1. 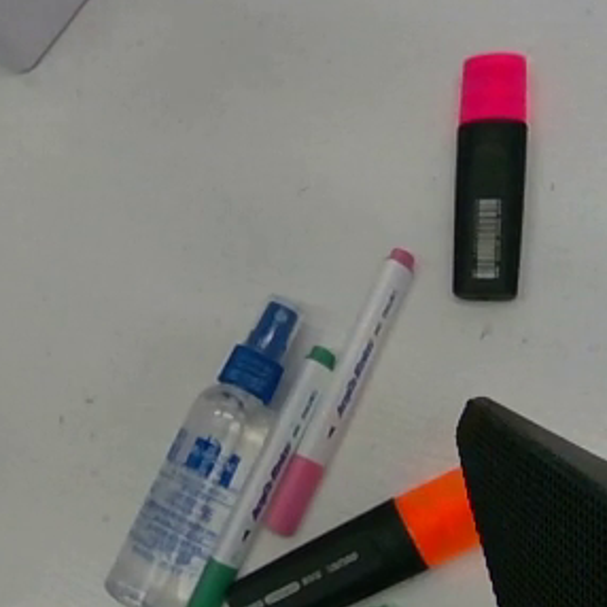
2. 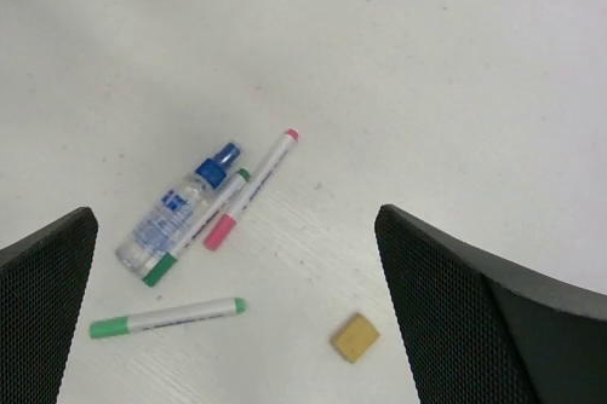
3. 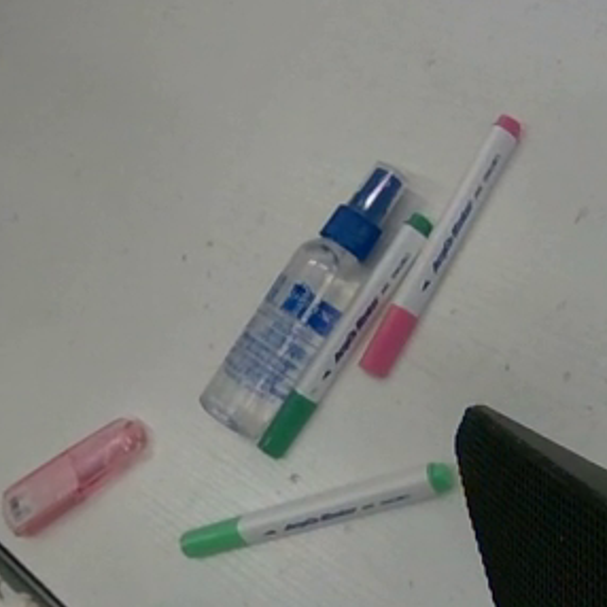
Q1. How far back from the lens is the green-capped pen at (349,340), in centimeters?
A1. ~35.7 cm.

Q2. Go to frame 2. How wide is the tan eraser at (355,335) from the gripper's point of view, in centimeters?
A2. ~3.3 cm.

